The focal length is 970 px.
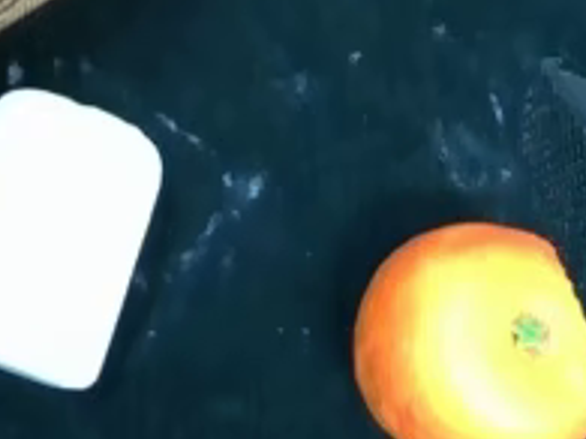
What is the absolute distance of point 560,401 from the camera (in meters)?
0.29

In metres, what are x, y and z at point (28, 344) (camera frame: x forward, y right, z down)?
(0.279, -0.077, 0.037)

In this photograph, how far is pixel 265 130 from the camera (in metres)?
0.35

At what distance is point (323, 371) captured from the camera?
328mm

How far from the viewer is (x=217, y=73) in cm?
34.7

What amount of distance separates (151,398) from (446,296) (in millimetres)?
94

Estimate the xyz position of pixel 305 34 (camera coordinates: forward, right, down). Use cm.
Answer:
(36.4, 0.3, -6.8)

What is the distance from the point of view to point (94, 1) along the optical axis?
0.34m

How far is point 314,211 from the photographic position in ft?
1.13

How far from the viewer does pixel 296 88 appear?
356 mm

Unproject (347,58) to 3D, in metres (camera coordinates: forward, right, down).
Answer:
(0.367, 0.019, -0.059)

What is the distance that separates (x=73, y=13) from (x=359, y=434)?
0.17 metres

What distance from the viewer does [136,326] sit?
1.022 ft

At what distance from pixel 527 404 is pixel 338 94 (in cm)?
12.7

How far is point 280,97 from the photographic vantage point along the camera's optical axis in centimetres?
35.3

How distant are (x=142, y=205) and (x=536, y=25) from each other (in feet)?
0.60

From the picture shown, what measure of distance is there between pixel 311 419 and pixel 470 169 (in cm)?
11.0
